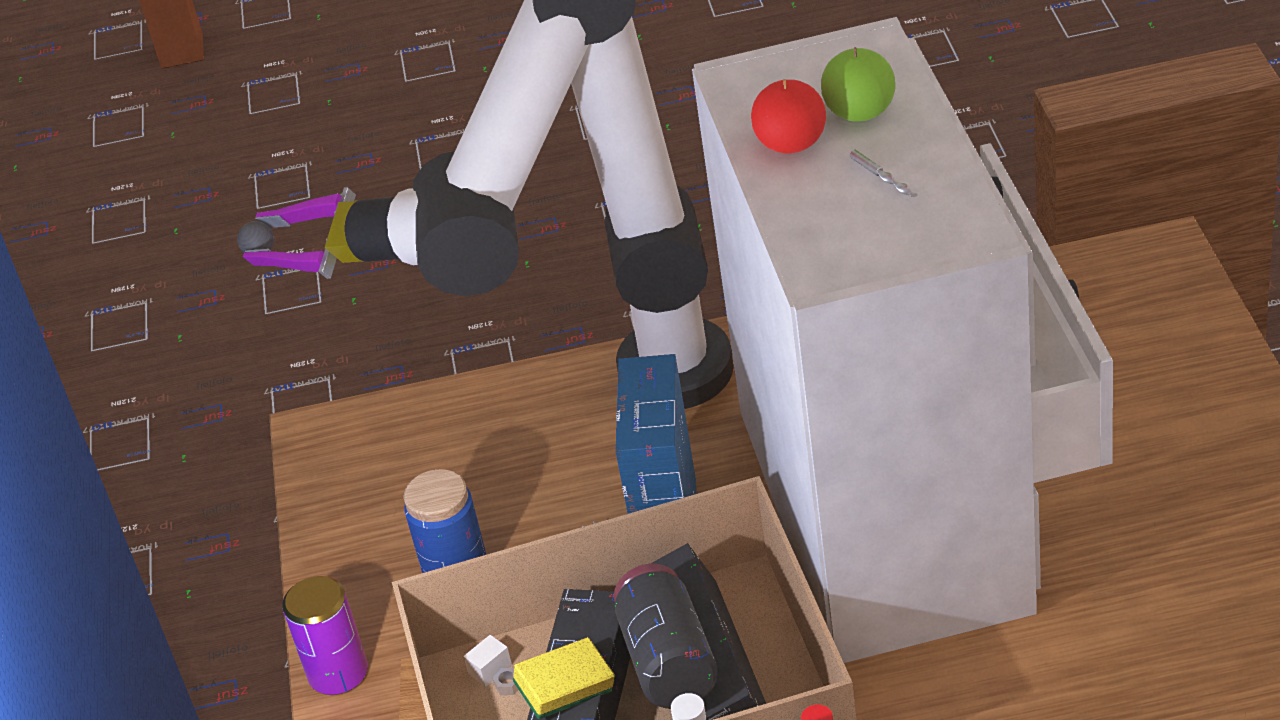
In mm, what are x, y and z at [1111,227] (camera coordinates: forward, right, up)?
(3214, 652, 183)

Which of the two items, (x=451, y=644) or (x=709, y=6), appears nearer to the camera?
(x=451, y=644)

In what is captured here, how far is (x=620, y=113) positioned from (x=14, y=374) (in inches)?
27.97

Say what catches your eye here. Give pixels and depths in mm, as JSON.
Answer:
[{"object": "can", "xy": [325, 635], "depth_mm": 2395}, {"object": "jar", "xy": [442, 520], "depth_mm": 2462}]

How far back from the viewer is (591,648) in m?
2.33

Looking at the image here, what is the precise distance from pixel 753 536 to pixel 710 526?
0.06 m

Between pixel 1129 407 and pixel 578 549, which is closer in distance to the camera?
pixel 578 549

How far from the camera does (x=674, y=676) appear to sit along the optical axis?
7.307 feet

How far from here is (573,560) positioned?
2.45 metres

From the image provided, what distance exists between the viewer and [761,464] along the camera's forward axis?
2614 millimetres

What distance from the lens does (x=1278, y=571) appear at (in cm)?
241.6

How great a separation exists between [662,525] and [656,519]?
12 mm

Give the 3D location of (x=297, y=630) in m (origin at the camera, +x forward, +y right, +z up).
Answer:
(2.394, -0.353, -0.279)

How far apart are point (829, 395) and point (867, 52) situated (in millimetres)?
345

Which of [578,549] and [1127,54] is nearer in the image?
[578,549]

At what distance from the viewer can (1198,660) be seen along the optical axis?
2344 millimetres

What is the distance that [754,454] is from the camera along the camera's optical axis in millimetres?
2645

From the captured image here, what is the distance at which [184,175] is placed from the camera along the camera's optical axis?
4.79 meters
